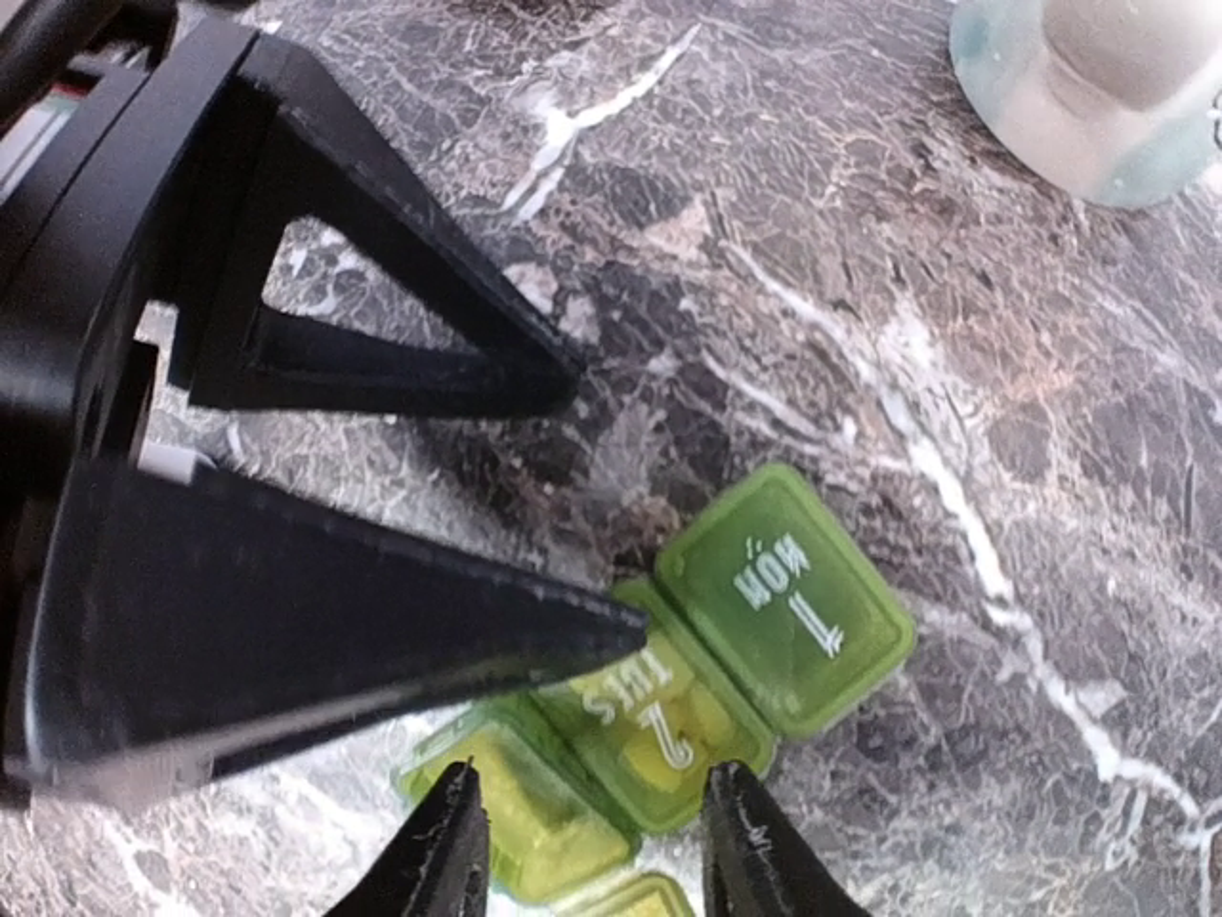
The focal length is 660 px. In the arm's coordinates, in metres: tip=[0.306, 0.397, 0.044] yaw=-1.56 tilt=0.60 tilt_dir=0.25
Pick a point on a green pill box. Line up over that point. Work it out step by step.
Green pill box: at (766, 574)
Going straight down, the gripper lands at: (601, 781)
Gap right in the image ≈ 0.026 m
Gap up in the image ≈ 0.035 m
Image right, in the arm's axes = (cos(yaw), sin(yaw)) = (cos(-1.56), sin(-1.56)) = (0.011, -1.000)
Image up, in the arm's axes = (-sin(yaw), cos(yaw)) = (1.000, 0.011)
Move = gap right · image right + gap up · image up = 0.026 · (0.011, -1.000) + 0.035 · (1.000, 0.011) = (0.035, -0.026) m
Goal = tip + move = (0.306, 0.397) + (0.035, -0.026) = (0.341, 0.371) m
Distance to move = √(0.035² + (-0.026)²) = 0.044 m
Lined up before the move (within 0.02 m)? 0.044 ≥ 0.02, so no
